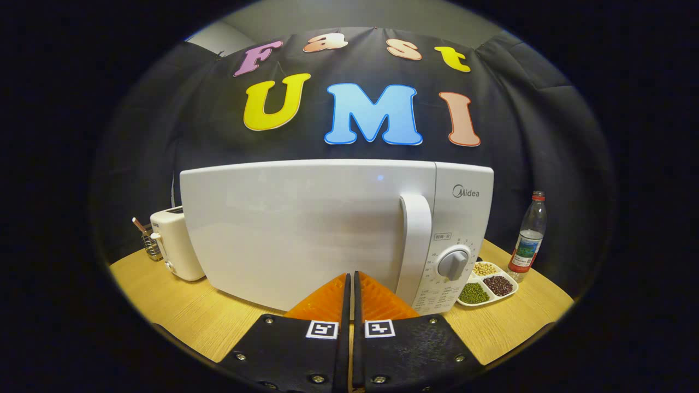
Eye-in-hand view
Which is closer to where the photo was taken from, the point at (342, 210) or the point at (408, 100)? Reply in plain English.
In this photo, of the point at (342, 210) and the point at (408, 100), the one closer to the camera is the point at (342, 210).
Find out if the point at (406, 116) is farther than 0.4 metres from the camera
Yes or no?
Yes.
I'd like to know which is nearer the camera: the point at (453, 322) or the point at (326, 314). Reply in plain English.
From the camera's viewpoint, the closer of the point at (453, 322) and the point at (326, 314) is the point at (326, 314).
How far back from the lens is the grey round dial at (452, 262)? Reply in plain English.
Measured from the camera, the grey round dial at (452, 262) is 0.154 metres away.
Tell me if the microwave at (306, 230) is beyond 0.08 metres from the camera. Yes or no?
Yes.
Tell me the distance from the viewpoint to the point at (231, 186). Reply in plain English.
From where the picture was taken, the point at (231, 186) is about 0.148 metres away.
